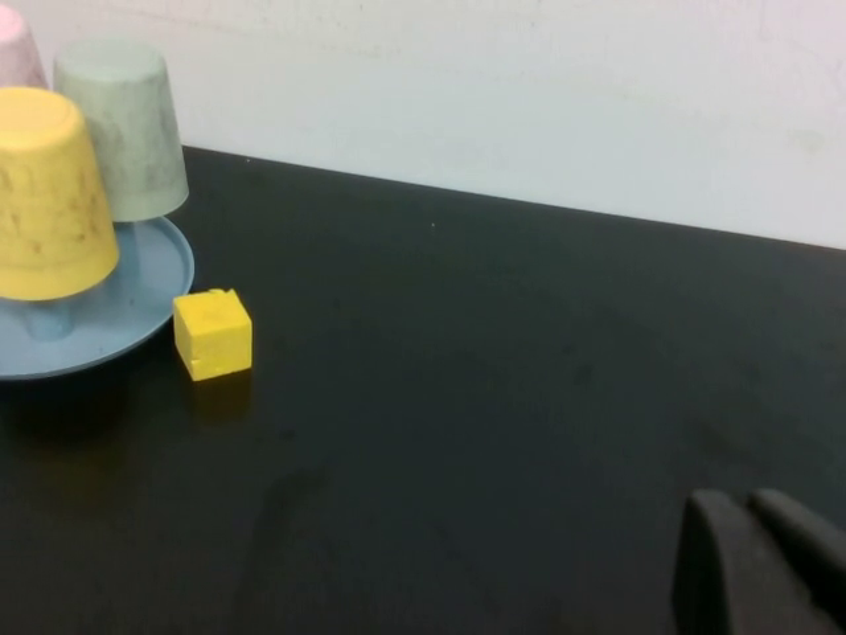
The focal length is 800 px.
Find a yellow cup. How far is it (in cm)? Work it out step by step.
Pixel: (57, 230)
Edge pixels: (59, 95), (59, 298)
Size in the image = 298 - 95 = 203 px
Actual size ~ 9.3 cm
Depth = focal length * actual size / size in the image = 800 * 9.3 / 203 = 36.7 cm
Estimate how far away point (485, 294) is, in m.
0.556
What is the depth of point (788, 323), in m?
0.584
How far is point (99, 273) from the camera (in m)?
0.395
